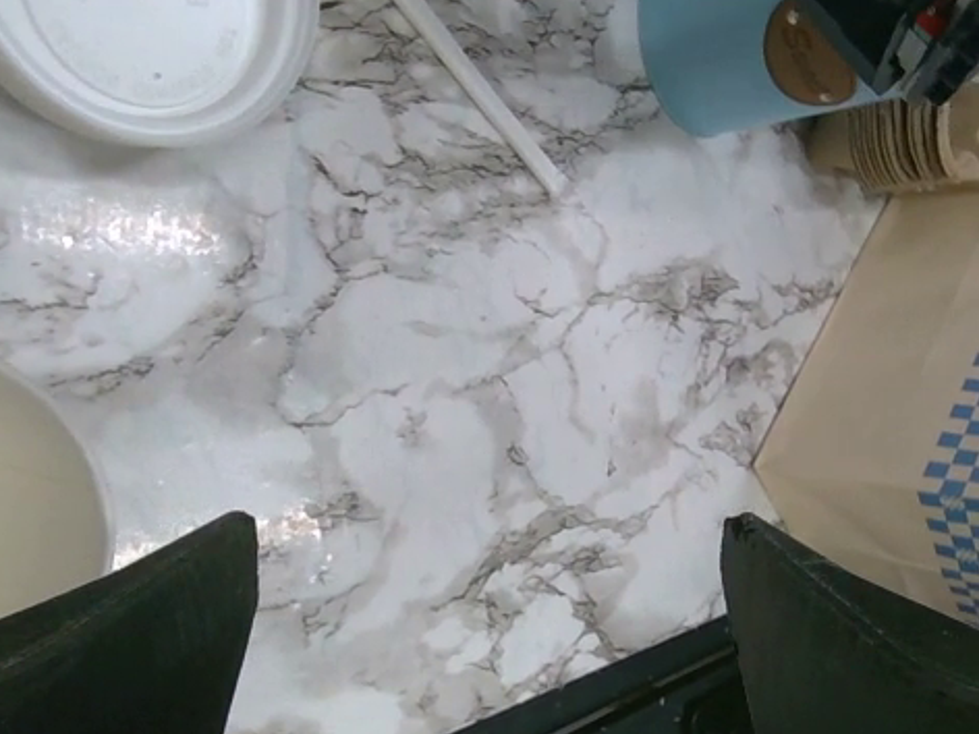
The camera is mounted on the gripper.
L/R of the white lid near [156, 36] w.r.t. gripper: left
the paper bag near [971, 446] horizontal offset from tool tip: right by 25.9 centimetres
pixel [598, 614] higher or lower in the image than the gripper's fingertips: lower
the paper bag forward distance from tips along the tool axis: 20.3 centimetres
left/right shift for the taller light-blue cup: right by 9.6 centimetres
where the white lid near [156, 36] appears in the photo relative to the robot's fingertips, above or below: above
